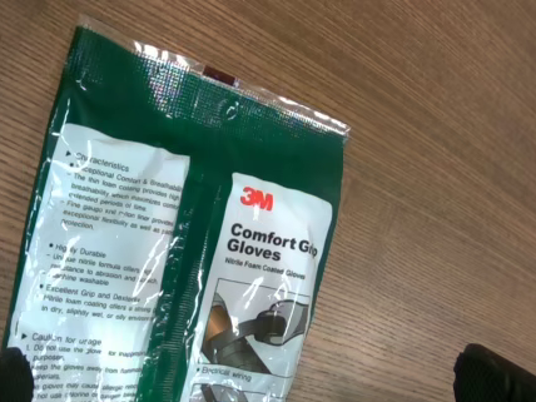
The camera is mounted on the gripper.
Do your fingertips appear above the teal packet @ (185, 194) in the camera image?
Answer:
No.
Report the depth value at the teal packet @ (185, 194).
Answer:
17.2 centimeters or so.
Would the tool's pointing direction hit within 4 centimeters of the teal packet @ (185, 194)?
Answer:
Yes.
